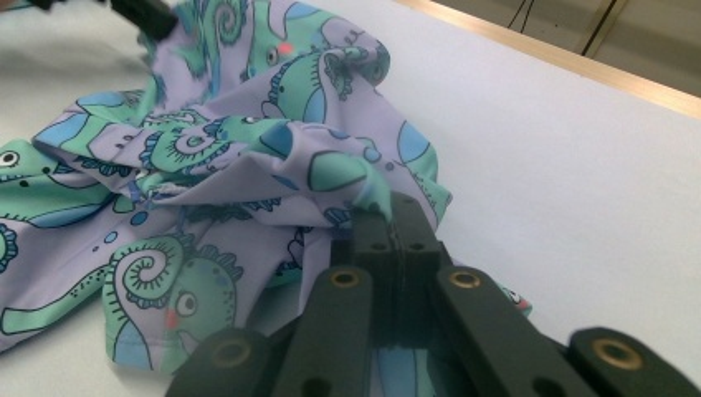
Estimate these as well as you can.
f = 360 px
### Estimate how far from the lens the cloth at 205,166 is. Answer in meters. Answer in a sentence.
The cloth at 205,166 has a depth from the camera of 0.123 m.

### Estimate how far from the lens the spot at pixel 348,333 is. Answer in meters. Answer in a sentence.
The spot at pixel 348,333 has a depth from the camera of 0.056 m.

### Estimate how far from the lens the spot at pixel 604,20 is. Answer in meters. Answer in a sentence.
The spot at pixel 604,20 has a depth from the camera of 1.176 m.

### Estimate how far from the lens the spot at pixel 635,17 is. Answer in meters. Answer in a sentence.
The spot at pixel 635,17 has a depth from the camera of 1.126 m.

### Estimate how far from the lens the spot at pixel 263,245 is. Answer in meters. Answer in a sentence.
The spot at pixel 263,245 has a depth from the camera of 0.130 m.

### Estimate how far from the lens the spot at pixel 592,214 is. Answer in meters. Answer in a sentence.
The spot at pixel 592,214 has a depth from the camera of 0.220 m.

